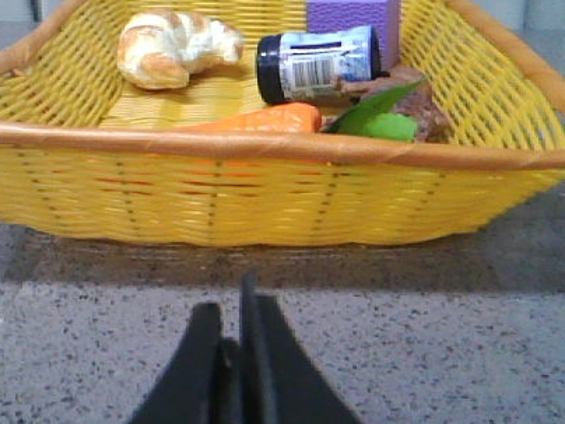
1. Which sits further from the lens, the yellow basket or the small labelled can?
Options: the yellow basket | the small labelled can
the small labelled can
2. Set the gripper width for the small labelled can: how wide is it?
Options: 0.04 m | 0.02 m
0.04 m
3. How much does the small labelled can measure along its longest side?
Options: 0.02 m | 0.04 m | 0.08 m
0.08 m
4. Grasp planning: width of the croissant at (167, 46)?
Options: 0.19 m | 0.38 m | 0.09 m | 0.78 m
0.09 m
